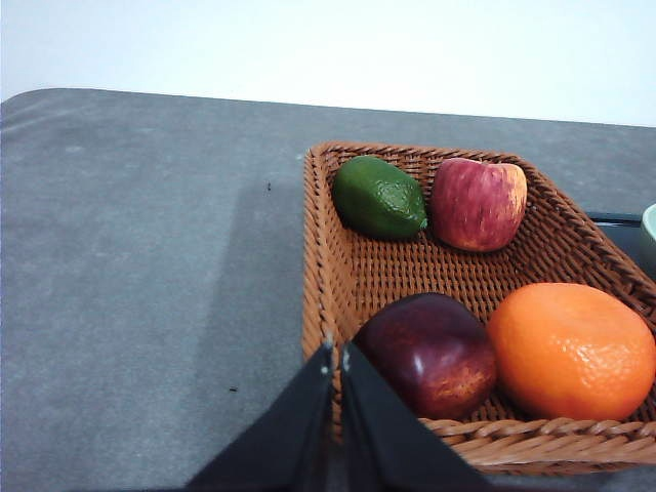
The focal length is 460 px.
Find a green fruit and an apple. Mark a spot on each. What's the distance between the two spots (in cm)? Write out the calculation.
Green fruit: at (379, 199), depth ~ 34.9 cm
Apple: at (479, 197), depth ~ 33.2 cm
Difference in the image plane ~ 6.9 cm
Depth difference = 34.9 - 33.2 = 1.7 cm
Straight-line distance = sqrt(difference in the image plane**2 + depth difference**2) = sqrt(6.9**2 + 1.7**2) = 7.1 cm
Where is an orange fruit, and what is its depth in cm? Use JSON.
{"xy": [575, 353], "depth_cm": 20.8}
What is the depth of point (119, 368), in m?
0.26
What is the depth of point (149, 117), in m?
0.60
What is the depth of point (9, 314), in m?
0.29
